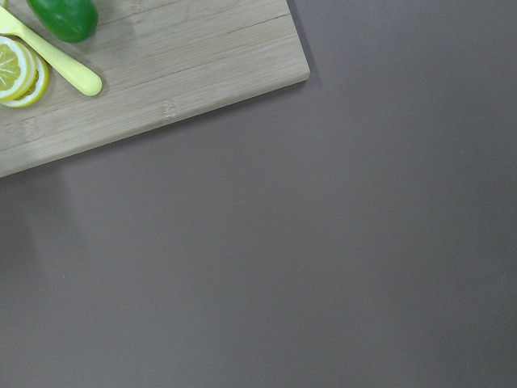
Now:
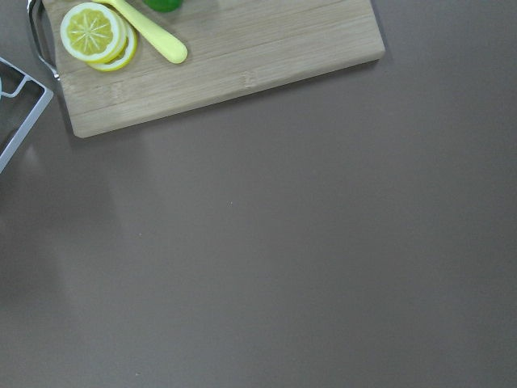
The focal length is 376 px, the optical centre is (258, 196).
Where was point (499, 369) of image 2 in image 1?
out of view
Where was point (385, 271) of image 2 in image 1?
[322, 298]
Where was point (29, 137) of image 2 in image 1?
out of view
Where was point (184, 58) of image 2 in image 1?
[99, 90]
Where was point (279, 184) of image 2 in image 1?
[209, 215]
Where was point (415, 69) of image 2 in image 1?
[344, 89]
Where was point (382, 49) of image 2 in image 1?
[306, 71]
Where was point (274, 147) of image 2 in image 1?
[201, 177]
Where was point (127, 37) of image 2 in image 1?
[36, 70]
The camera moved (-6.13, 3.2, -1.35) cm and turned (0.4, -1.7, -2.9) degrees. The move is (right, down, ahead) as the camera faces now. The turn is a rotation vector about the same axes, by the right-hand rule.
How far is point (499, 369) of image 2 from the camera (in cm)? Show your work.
In image 1: out of view, so can't triangulate
Depth by eye ~ 38.7 cm
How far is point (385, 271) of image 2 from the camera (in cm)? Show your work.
In image 1: (322, 298)
Lens distortion: small
Corrected for the turn = (322, 298) rotated by (-0.4, 1.7, 2.9) degrees = (328, 305)
Parallax in x = 328 - 385 = -57 px
Pixels from centre = 328 - 258 = 70 px
Depth = (focal length * move right - pixels from centre * move ahead) / parallax = (376 * (-6.13) - 70 * (-1.35)) / (-57) = (-2304.88 - (-94.5)) / (-57) = -2210.38 / (-57) = 38.8 cm
